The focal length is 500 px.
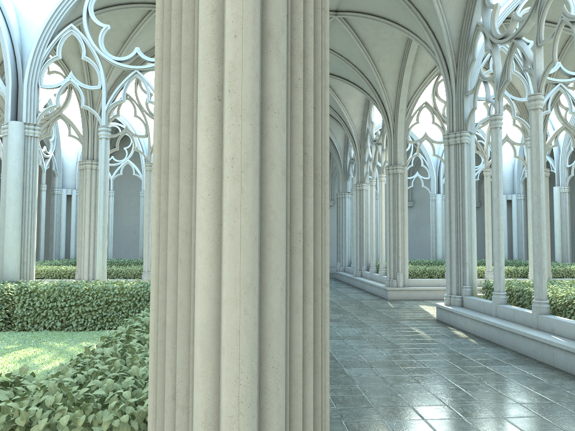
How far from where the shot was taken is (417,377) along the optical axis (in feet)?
20.4

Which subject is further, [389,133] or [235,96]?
[389,133]

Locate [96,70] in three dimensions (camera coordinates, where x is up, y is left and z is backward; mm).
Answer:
(2989, 3941, -10295)

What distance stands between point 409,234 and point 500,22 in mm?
18248

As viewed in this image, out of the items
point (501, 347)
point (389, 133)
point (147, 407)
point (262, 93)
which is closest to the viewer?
point (262, 93)

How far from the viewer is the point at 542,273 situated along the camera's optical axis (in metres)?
7.73

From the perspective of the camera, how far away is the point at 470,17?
10300 mm

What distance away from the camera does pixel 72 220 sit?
2253cm

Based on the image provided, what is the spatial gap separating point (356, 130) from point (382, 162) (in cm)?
303

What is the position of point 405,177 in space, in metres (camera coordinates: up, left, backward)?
(1.17, -3.65, -15.37)

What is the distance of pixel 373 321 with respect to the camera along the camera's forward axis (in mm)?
10659

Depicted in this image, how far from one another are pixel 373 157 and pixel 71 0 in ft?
37.5

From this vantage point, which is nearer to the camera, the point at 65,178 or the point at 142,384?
the point at 142,384

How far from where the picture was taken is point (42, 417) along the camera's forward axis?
2301mm

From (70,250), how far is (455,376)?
65.8 feet

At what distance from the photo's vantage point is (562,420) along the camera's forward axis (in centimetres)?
473

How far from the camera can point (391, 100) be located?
15190 mm

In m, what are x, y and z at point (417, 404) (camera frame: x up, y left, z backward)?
(-1.97, -1.35, -5.18)

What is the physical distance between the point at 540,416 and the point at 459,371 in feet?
5.62

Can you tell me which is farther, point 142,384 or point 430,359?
point 430,359

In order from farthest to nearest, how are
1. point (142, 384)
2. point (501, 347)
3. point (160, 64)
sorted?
point (501, 347) → point (142, 384) → point (160, 64)

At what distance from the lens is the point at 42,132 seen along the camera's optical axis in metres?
14.7

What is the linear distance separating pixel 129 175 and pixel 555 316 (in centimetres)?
2373
